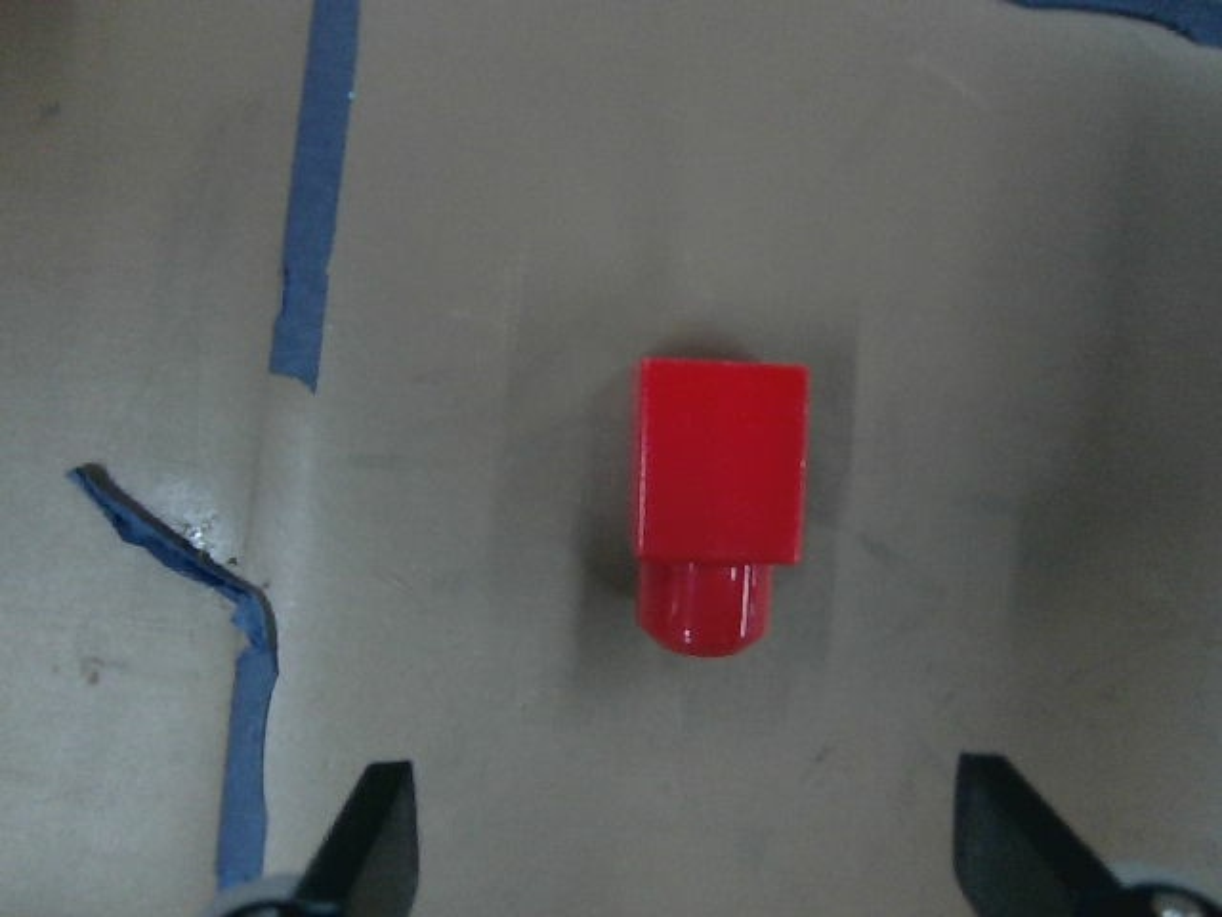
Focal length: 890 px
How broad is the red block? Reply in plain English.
Somewhere near 0.031m.
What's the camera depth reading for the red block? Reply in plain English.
It's 0.163m away.
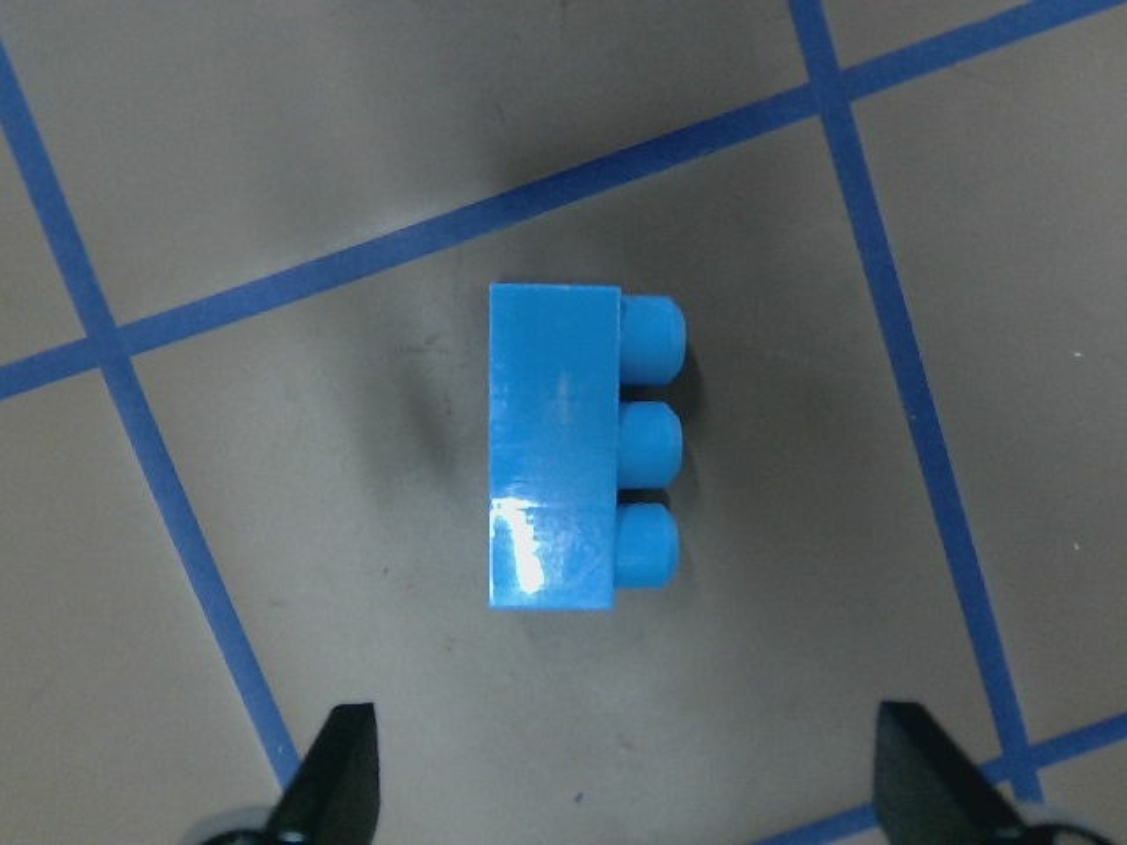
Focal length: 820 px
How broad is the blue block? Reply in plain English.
Somewhere near 0.055m.
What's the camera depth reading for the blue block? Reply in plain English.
It's 0.233m away.
